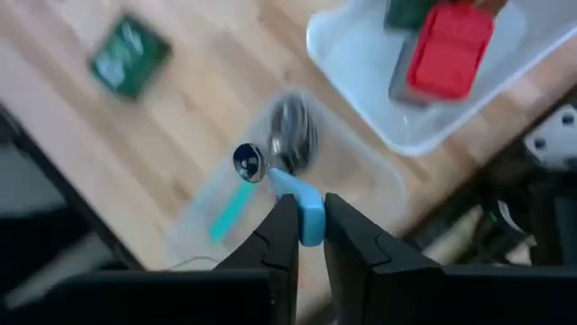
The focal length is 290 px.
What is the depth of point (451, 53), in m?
0.215
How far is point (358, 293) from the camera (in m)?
0.074
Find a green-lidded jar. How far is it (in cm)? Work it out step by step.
Location: (132, 53)
Endpoints: (107, 87), (150, 28)
Size in the image = sqrt((150 - 107)^2 + (87 - 28)^2) = 73 px
Actual size ≈ 8.0 cm
Depth = focal length * actual size / size in the image = 290 * 8.0 / 73 = 31.8 cm
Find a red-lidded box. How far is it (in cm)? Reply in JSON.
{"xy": [439, 61], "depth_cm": 21.6}
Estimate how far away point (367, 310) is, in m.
0.068
